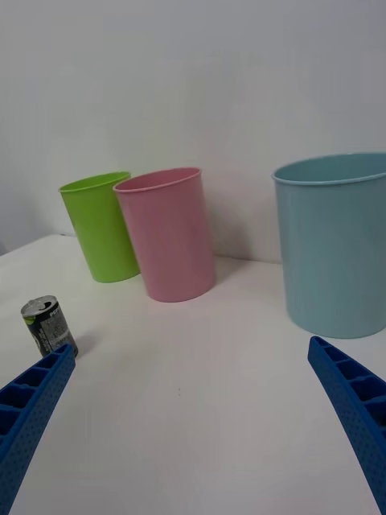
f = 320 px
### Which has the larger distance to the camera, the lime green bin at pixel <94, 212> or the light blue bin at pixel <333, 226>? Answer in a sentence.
The lime green bin is farther.

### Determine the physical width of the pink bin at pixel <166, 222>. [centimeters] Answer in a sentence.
My estimate is 14.0 centimeters.

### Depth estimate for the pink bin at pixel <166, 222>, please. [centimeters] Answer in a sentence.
It's 53.7 centimeters away.

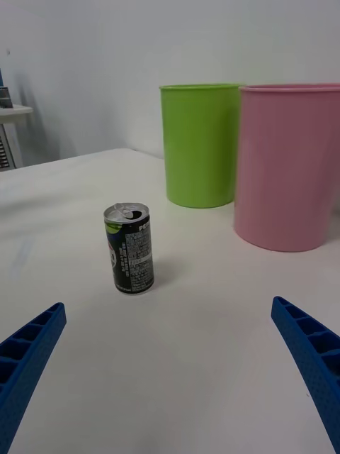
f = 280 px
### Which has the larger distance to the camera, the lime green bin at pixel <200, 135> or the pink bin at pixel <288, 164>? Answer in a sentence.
The lime green bin is farther.

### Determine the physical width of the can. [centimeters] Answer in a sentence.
My estimate is 4.8 centimeters.

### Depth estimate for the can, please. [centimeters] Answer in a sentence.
It's 30.3 centimeters away.

